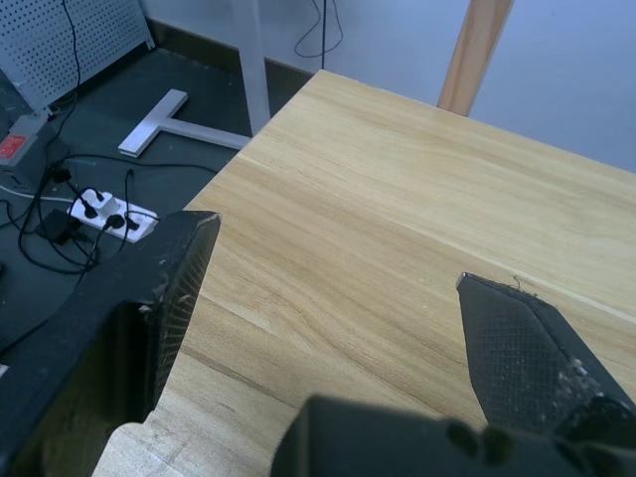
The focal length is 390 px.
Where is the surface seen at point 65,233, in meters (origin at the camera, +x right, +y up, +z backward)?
(-0.805, 0.016, -1.222)

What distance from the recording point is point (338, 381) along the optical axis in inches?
6.65

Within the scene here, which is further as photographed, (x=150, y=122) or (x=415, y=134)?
(x=150, y=122)

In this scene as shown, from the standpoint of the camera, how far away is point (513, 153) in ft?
0.74

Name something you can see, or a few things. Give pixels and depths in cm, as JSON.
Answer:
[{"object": "power strip", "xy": [110, 213], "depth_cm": 125.7}]

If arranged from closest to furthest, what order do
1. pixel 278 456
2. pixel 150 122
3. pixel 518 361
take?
pixel 278 456
pixel 518 361
pixel 150 122

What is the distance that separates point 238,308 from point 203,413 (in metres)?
0.05

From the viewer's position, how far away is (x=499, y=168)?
22.3cm

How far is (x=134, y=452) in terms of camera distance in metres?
0.17

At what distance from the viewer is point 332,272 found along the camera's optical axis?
203 mm

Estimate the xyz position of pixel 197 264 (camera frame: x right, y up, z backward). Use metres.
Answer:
(-0.025, -0.006, -0.081)

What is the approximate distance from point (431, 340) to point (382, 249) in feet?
0.18

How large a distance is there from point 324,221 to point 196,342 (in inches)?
3.73

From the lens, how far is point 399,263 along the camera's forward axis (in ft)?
0.65

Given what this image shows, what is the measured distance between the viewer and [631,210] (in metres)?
0.19

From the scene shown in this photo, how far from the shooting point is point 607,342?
0.16m

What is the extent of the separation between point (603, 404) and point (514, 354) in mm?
18

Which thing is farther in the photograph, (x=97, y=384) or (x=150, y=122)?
(x=150, y=122)
